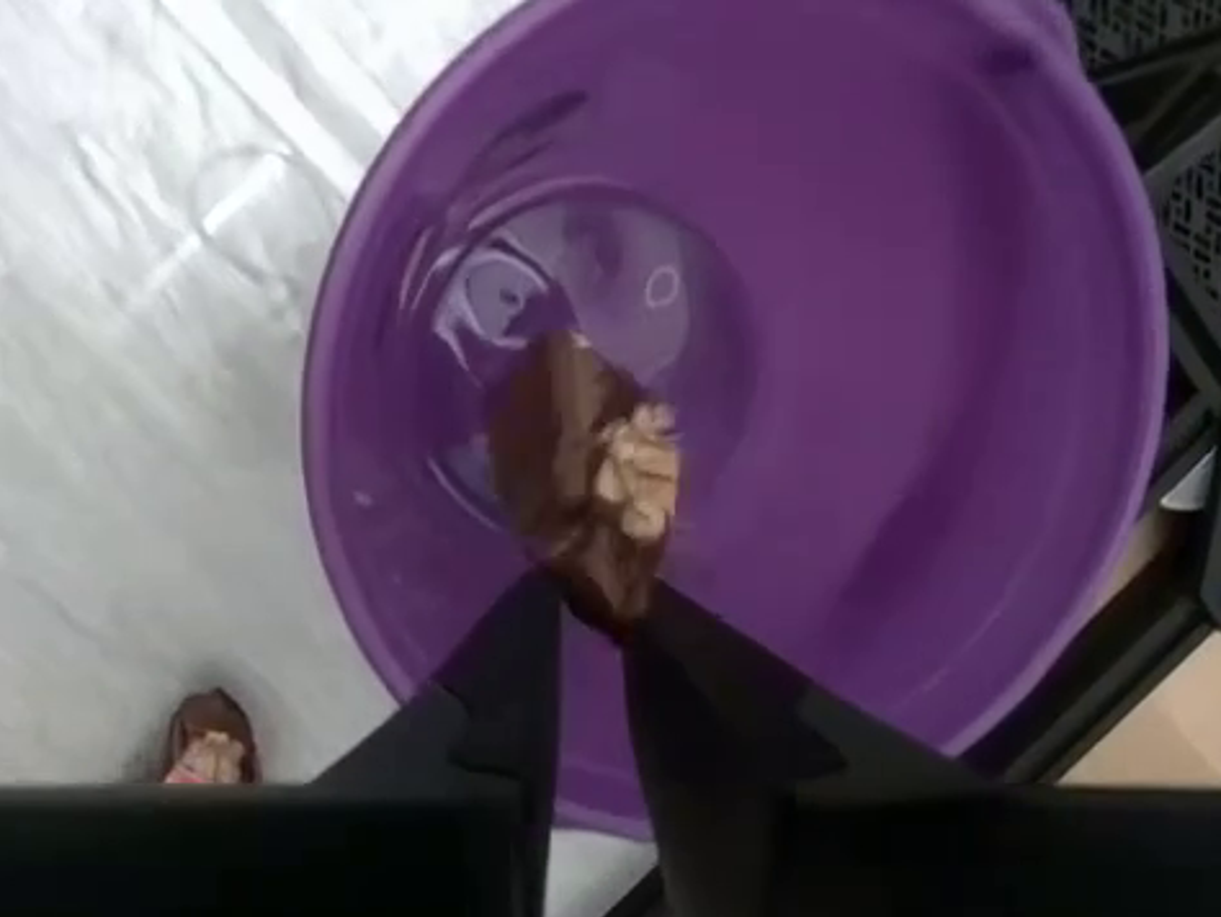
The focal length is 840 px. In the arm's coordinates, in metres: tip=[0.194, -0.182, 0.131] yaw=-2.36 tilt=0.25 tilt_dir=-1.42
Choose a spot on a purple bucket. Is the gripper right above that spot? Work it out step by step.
Purple bucket: pixel (923, 338)
Where the gripper would land: (472, 457)
Gap right in the picture ~ 0.085 m
Gap up in the picture ~ 0.036 m
Picture right, in the arm's axes = (cos(yaw), sin(yaw)) = (cos(-2.36), sin(-2.36)) = (-0.710, -0.704)
Picture up, in the arm's axes = (-sin(yaw), cos(yaw)) = (0.704, -0.710)
Move = gap right * picture right + gap up * picture up = 0.085 * (-0.710, -0.704) + 0.036 * (0.704, -0.710) = (-0.035, -0.085) m
Goal = tip + move = (0.194, -0.182) + (-0.035, -0.085) = (0.159, -0.267) m
Distance to move = sqrt((-0.035)**2 + (-0.085)**2) = 0.092 m
Lined up (within 0.02 m)? 0.092 >= 0.02, so no
